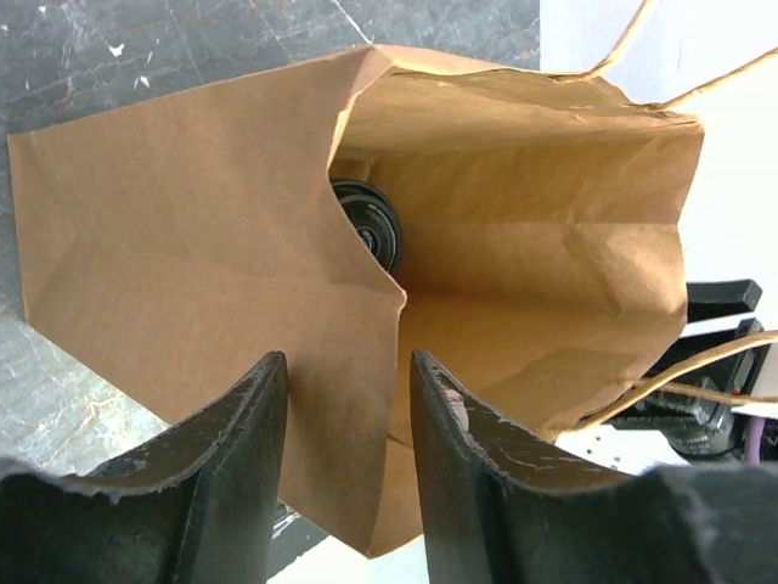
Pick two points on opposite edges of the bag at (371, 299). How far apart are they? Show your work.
Real span ≈ 29.8 cm
Edge pixels: (91, 368), (676, 226)
Span in pixels = √((676 - 91)² + (368 - 226)²) = 602 px
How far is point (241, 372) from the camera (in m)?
0.159
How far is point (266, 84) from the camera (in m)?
0.129
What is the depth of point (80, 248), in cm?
25.8
